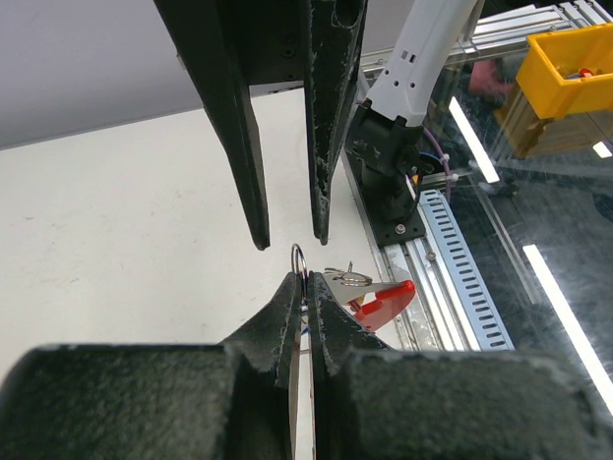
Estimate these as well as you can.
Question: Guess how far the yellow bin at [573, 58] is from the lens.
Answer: 0.644 metres

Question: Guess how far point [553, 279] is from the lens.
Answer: 0.486 metres

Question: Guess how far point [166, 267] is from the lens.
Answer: 0.535 metres

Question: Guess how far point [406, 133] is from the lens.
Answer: 0.439 metres

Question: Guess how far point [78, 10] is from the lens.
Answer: 0.554 metres

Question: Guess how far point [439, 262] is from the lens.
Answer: 0.510 metres

